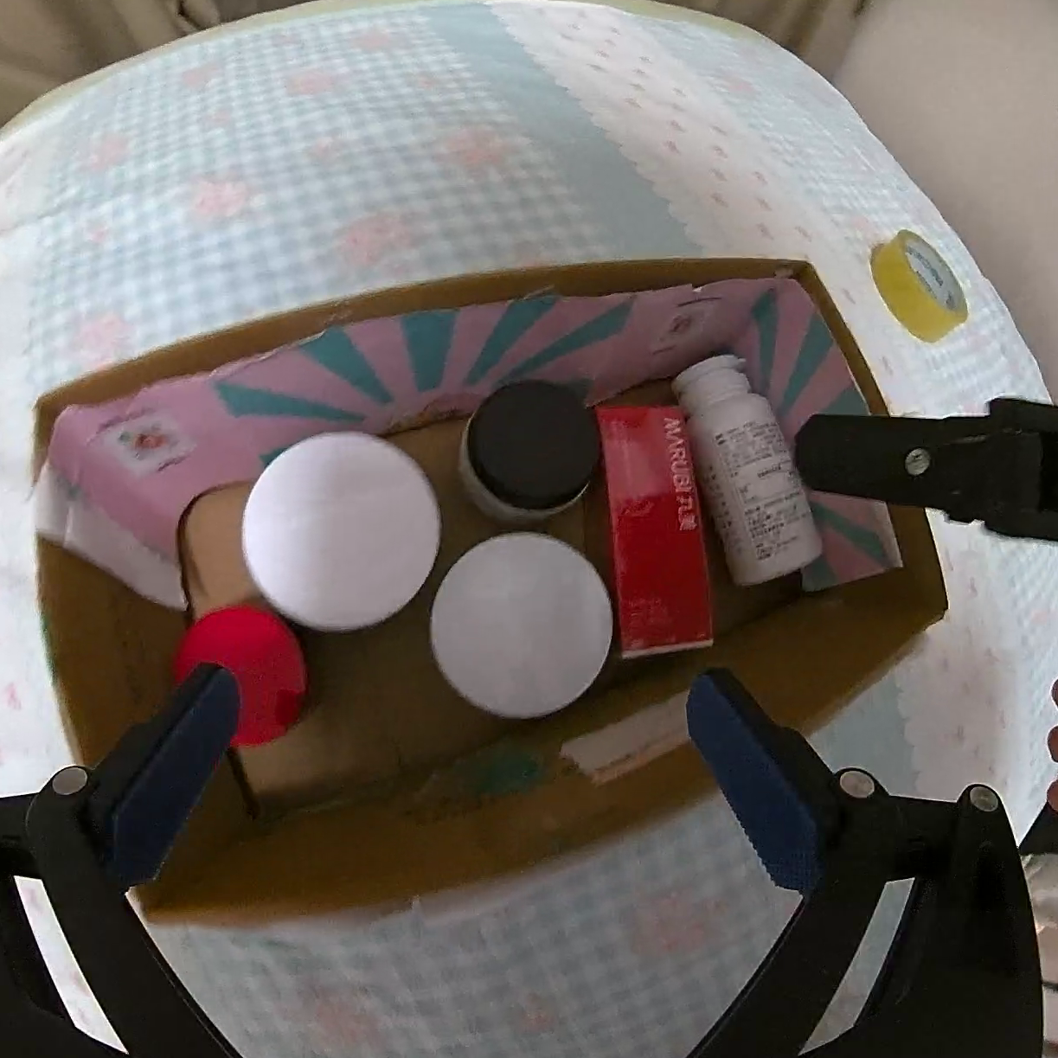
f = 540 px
how far between the black-lidded jar seen at [531, 448] and the white pill bottle seen at [756, 483]
Answer:
0.109 metres.
Does the white-lidded green jar seen at [522, 625] measure less than 0.2 metres from side to side?
Answer:
Yep.
Which is farther from the spot the photo was taken from, the white pill bottle seen at [756, 483] or the cardboard box seen at [890, 656]?
Answer:
The white pill bottle.
Depth to the red box seen at [661, 530], please.
Answer:
0.210 metres.
